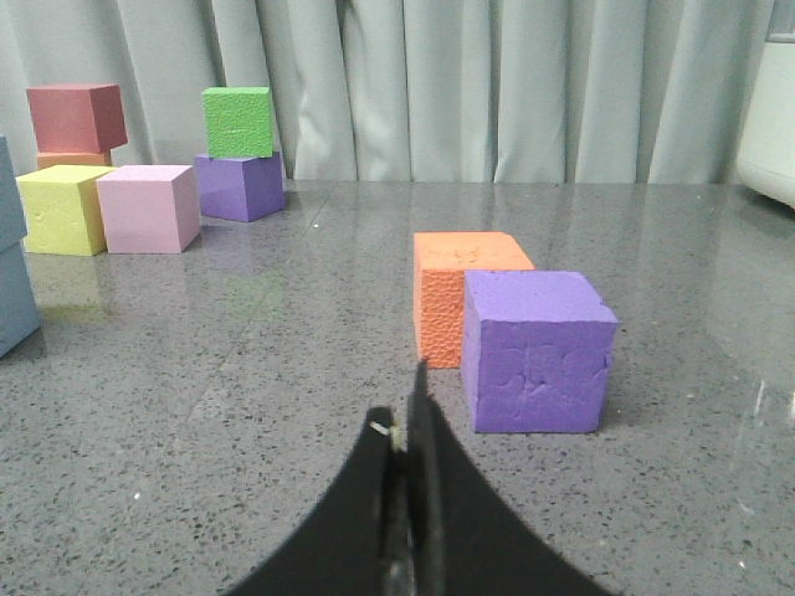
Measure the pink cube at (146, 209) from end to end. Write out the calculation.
Physical size ≈ 8.0 cm
Edges: (101, 209), (199, 209)
Size in pixels = 199 − 101 = 98 px
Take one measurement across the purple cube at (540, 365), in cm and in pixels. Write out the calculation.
Physical size ≈ 8.0 cm
Edges: (540, 271), (540, 432)
Size in pixels = 432 − 271 = 161 px
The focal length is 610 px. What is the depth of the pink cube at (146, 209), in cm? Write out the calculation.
Distance from the camera = focal length × physical size / size in pixels = 610 × 8.0 / 98 = 49.8 cm
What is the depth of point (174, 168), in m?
0.530
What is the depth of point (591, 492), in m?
0.249
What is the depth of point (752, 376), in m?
0.331
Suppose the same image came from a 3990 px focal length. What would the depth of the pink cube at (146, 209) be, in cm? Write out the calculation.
Distance from the camera = focal length × physical size / size in pixels = 3990 × 8.0 / 98 = 325.7 cm
